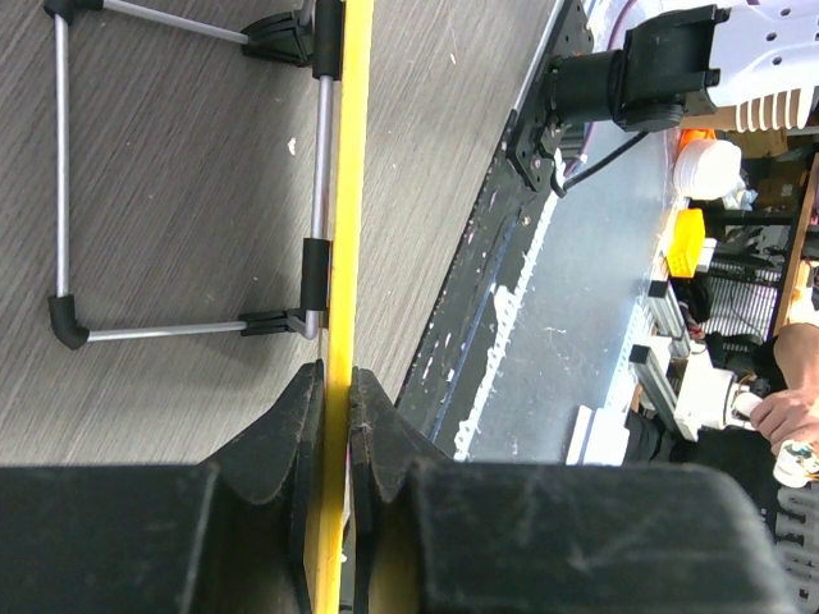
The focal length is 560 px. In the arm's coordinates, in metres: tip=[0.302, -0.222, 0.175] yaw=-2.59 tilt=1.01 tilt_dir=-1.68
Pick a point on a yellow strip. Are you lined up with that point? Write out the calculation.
Yellow strip: at (339, 314)
Going straight down, the gripper lands at: (98, 315)
Gap right in the image: about -0.014 m (as if seen from straight overhead; perspective puts the point's pixel right of the landing spot)
Gap up in the image: about 0.021 m
Image right, in the arm's axes = (cos(yaw), sin(yaw)) = (cos(-2.59), sin(-2.59)) = (-0.852, -0.524)
Image up, in the arm's axes = (-sin(yaw), cos(yaw)) = (0.524, -0.852)
Move = gap right * image right + gap up * image up = -0.014 * (-0.852, -0.524) + 0.021 * (0.524, -0.852) = (0.023, -0.011) m
New position = tip + move = (0.302, -0.222) + (0.023, -0.011) = (0.325, -0.233) m
Distance to move = sqrt(0.023^2 + (-0.011)^2) = 0.025 m
Lined up (within 0.02 m)? 0.025 >= 0.02, so no
